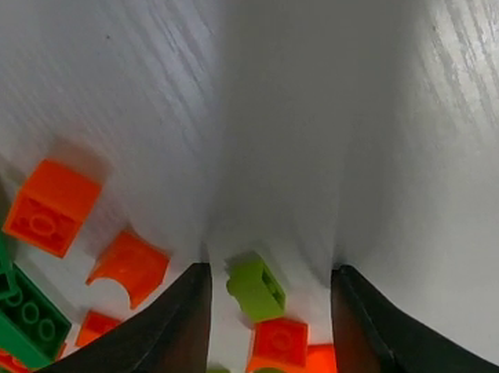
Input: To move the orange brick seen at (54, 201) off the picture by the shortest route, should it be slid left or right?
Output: left
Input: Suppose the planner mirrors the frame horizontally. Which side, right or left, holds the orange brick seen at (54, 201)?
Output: right
